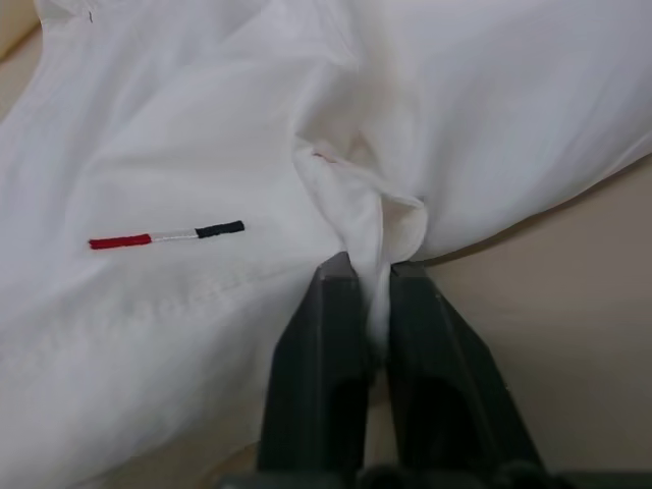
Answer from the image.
Operator: am i right that the spot at (101,243) is further from camera than the spot at (481,192)
A) No
B) Yes
Robot: B
Operator: Quick one: the spot at (191,126) or the spot at (543,71), which is farther out from the camera?
A) the spot at (191,126)
B) the spot at (543,71)
Robot: A
Operator: Estimate depth: the spot at (306,105).
A) 18 centimetres
B) 59 centimetres
C) 33 centimetres
D) 10 centimetres
Robot: D
Operator: how far away is the spot at (290,69) from the camera in this shot
A) 11 centimetres
B) 20 centimetres
Robot: A
Operator: Give an estimate of the distance between the spot at (476,272) and the spot at (543,71).
A) 2 centimetres
B) 5 centimetres
Robot: B
Operator: Please estimate how far the spot at (306,105) lies from the spot at (191,126).
A) 8 centimetres
B) 4 centimetres
Robot: B
Operator: distance from camera to the spot at (476,272)?
A) 5 centimetres
B) 10 centimetres
C) 2 centimetres
D) 20 centimetres
Robot: B
